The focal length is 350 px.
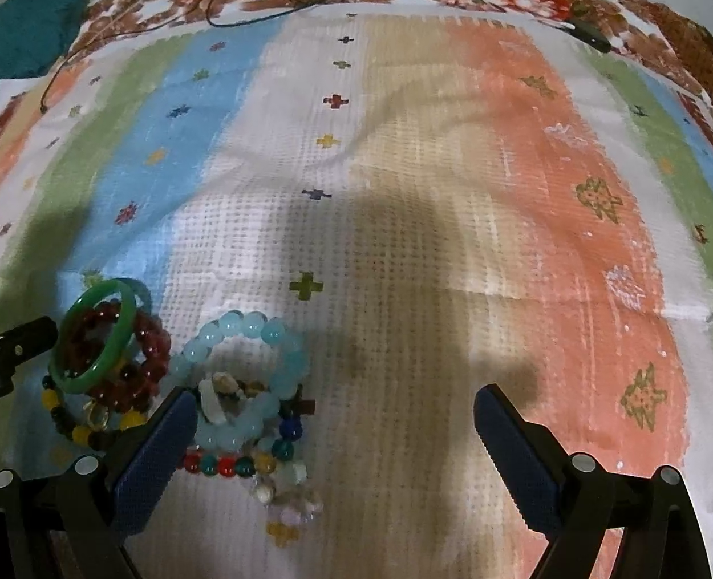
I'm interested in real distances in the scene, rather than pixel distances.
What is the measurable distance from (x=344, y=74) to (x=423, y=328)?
0.758ft

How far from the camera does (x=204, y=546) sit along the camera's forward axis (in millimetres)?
117

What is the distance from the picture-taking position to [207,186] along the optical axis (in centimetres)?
20.3

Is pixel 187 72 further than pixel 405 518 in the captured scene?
Yes

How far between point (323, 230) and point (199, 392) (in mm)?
101

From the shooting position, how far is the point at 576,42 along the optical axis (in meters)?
0.324

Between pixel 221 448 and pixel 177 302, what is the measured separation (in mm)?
82

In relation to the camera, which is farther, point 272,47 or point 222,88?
point 272,47

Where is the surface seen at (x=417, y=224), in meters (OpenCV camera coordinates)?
(0.033, -0.034, 0.182)

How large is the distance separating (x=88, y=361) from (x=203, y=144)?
17.1cm

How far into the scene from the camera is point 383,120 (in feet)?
0.741

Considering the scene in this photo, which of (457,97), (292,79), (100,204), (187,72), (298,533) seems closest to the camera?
(298,533)

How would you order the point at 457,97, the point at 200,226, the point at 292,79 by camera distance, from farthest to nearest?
the point at 292,79 > the point at 457,97 > the point at 200,226

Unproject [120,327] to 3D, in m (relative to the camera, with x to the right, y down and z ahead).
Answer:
(-0.118, 0.019, 0.146)

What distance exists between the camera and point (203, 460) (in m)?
0.131

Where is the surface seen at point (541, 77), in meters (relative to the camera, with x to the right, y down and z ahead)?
(0.187, -0.211, 0.268)

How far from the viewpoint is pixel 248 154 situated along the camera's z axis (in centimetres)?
21.8

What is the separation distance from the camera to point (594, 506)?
0.163ft

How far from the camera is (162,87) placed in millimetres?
276

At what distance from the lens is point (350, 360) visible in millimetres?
155

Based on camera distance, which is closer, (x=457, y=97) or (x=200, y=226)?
(x=200, y=226)

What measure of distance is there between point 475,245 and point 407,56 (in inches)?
8.63

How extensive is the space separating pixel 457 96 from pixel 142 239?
25.2cm
